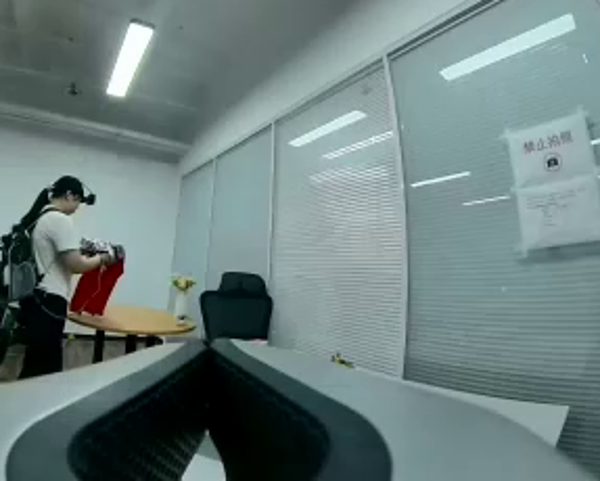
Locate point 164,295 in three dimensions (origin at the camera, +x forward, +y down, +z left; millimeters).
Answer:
(3833, 758, 1707)

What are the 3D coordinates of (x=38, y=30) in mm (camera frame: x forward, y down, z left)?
(2285, -2368, 2869)

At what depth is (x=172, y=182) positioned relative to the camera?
4079mm

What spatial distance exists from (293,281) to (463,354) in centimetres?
111.6

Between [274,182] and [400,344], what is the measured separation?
1439mm

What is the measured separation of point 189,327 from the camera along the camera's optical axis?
6.799ft

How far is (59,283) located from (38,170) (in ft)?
8.671

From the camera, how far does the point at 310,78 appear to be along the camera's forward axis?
2.145 m

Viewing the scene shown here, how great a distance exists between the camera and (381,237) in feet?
5.480

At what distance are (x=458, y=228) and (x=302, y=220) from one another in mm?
1021

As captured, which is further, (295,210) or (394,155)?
(295,210)

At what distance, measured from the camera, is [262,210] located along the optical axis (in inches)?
98.07

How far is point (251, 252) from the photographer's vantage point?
2.549 meters

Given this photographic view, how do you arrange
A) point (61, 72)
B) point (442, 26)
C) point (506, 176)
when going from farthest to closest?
point (61, 72) → point (442, 26) → point (506, 176)

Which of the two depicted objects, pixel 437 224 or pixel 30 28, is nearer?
pixel 437 224

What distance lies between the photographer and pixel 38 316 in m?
1.313

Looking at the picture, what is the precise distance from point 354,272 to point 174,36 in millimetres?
3014

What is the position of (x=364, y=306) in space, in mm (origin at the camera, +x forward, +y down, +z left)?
(1705, 342, -340)

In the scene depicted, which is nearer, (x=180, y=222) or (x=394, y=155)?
(x=394, y=155)

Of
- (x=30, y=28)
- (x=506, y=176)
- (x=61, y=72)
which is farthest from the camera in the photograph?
(x=61, y=72)

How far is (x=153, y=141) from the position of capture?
351.4 cm

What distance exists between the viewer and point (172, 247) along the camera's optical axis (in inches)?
156.76

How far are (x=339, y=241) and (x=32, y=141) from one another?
3.836 metres
